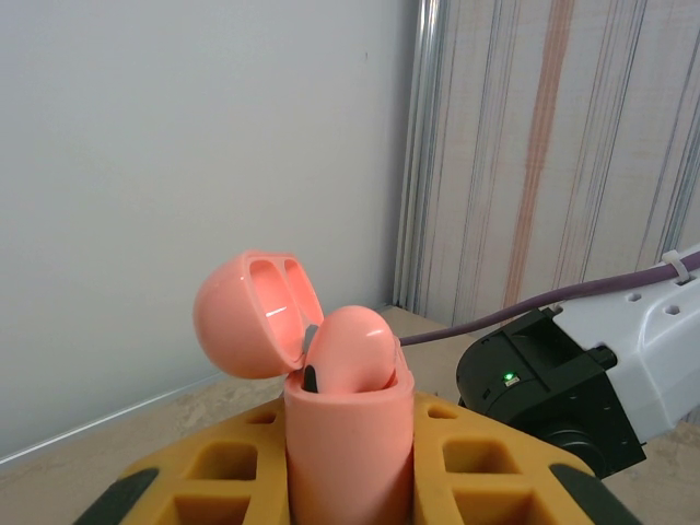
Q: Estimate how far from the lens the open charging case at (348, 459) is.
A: 2.4 inches
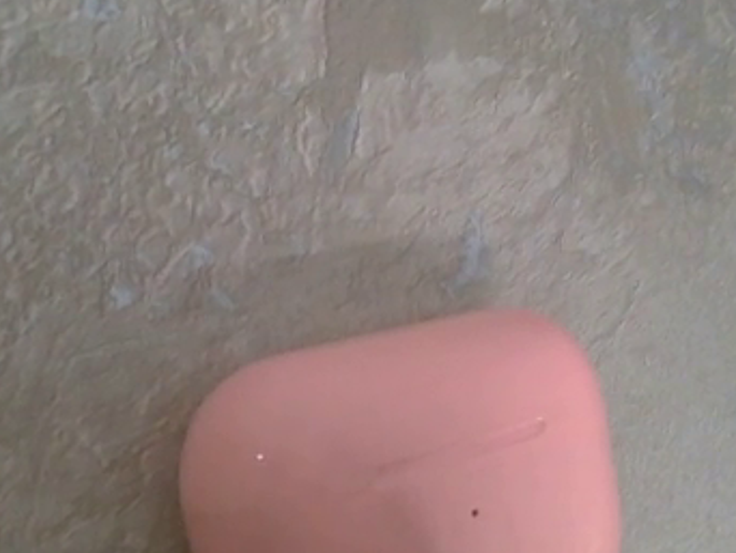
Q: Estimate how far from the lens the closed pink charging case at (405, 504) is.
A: 3.8 inches
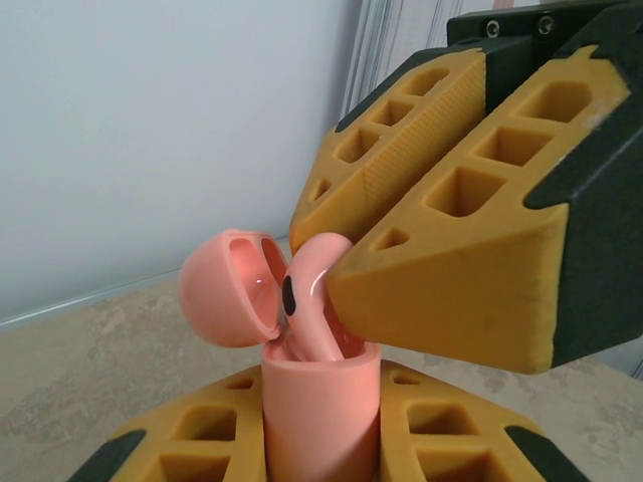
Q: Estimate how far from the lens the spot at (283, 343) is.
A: 2.7 inches
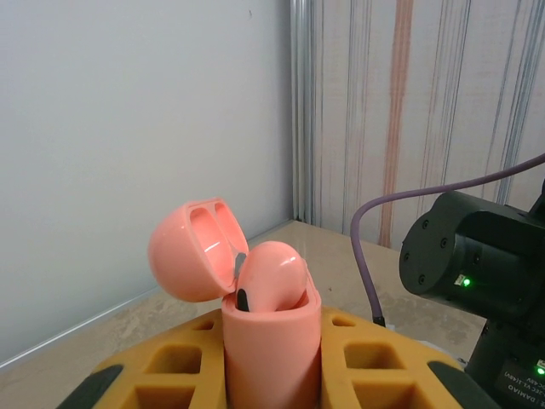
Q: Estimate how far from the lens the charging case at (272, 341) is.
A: 2.4 inches
